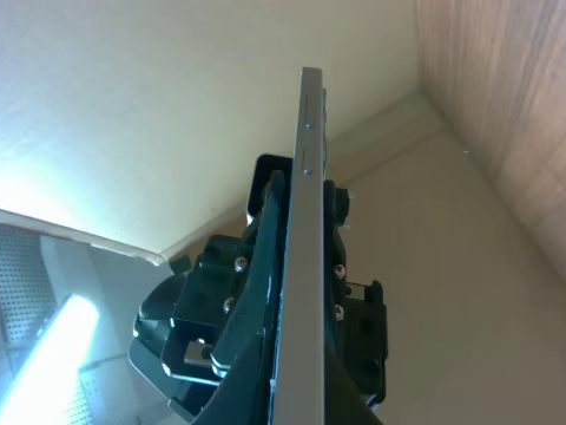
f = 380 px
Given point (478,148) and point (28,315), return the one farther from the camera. point (28,315)
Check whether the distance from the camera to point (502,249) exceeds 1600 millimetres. no
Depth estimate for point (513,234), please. 735 millimetres
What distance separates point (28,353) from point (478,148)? 2534 millimetres
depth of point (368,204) 837 millimetres
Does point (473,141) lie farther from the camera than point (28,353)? no
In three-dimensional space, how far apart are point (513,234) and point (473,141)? 198 millimetres
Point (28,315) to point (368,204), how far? 2321 millimetres
